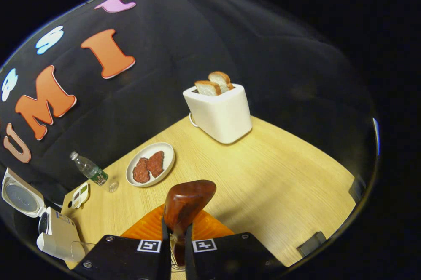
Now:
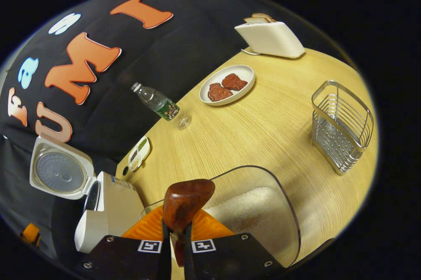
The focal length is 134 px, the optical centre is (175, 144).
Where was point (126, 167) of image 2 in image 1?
[70, 201]
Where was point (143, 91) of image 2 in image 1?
[79, 160]
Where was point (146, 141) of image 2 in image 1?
[86, 188]
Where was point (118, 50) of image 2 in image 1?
[74, 99]
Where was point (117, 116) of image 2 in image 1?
[66, 158]
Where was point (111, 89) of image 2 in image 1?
[63, 135]
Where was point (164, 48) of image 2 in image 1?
[114, 106]
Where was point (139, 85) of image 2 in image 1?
[76, 155]
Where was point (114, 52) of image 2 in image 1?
[69, 100]
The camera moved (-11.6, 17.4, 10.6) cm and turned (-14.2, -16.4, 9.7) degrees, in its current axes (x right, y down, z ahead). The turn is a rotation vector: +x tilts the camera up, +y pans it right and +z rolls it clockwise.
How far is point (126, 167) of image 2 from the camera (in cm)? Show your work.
Same point in image 1: (70, 201)
Lens distortion: too large to triangulate
Depth by eye ≈ 68.5 cm
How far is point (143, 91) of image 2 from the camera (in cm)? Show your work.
Same point in image 1: (79, 160)
Lens distortion: too large to triangulate
Depth by eye ≈ 34.9 cm
